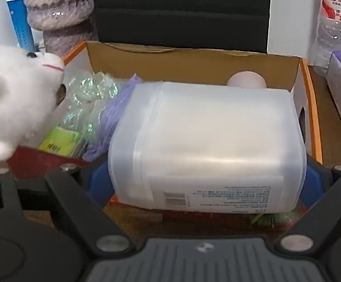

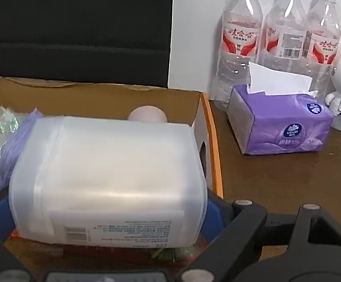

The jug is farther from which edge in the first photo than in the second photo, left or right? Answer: left
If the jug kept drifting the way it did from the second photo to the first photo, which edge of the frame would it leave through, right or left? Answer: right
